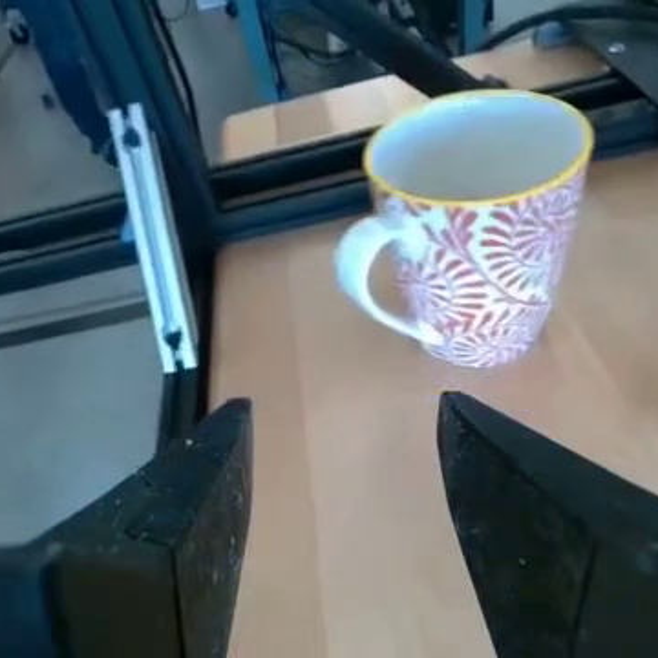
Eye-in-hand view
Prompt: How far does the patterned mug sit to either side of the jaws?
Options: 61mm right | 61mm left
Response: 61mm right

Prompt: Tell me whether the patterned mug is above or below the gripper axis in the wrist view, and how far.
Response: 13mm up

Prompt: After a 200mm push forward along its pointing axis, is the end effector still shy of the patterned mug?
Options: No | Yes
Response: No

